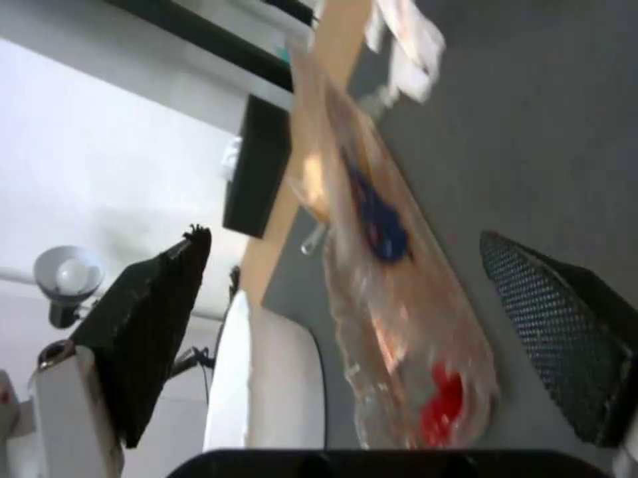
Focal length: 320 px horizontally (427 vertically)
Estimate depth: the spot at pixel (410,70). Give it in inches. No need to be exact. approx. 11 inches
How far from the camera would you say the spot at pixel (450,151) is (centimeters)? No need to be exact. approx. 24 centimeters
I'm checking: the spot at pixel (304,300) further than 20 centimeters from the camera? yes
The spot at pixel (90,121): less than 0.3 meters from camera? no
